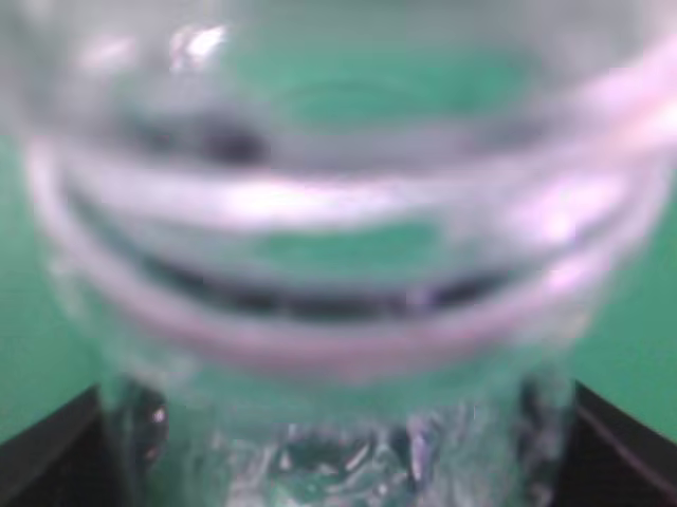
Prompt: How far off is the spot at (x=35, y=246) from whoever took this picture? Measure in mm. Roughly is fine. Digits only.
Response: 221

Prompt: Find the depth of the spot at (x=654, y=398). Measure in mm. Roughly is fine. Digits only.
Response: 184

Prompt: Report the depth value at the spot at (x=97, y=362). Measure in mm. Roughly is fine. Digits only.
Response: 193

